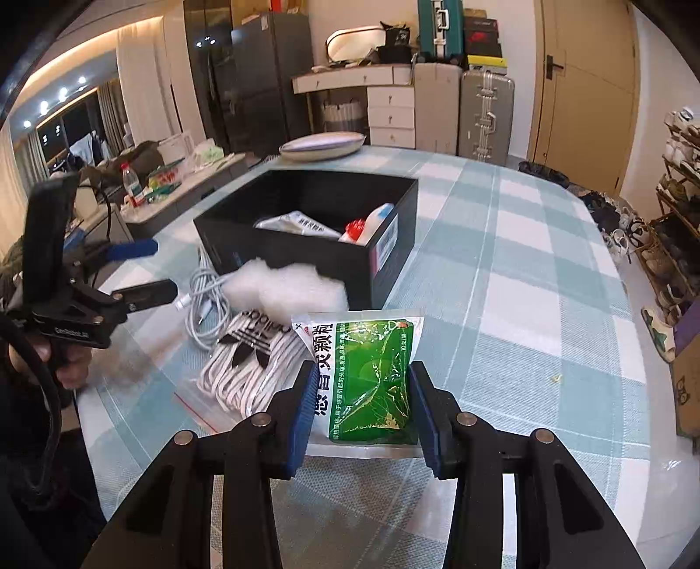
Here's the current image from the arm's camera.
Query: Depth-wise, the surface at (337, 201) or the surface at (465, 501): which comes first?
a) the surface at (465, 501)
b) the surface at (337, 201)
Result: a
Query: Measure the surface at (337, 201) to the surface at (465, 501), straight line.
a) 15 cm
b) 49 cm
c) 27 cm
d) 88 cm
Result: c
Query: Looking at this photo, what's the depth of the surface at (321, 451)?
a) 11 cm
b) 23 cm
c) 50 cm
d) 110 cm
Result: a
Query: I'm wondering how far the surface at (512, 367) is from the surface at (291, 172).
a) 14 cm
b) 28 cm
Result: b
